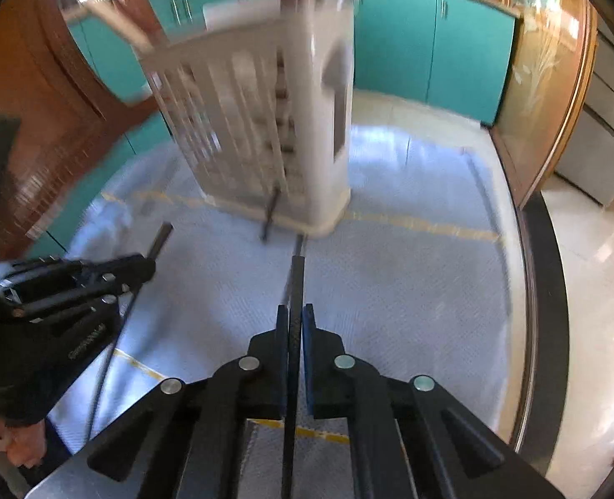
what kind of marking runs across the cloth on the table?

it has thin yellowish stripes running across it.

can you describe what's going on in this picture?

a black gripper is reaching over a table covered with a bluish cloth, with a pale slotted container standing on it. there are thin dark sticks around the gripper, and teal cabinets in the background. some brown wooden furniture shows at the sides.

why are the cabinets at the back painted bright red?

they're not red, they're teal

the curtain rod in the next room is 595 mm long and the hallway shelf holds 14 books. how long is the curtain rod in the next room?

595 mm

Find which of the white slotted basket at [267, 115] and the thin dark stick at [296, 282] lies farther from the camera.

the thin dark stick

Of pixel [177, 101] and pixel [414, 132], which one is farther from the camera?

pixel [414, 132]

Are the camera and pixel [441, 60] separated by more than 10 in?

yes

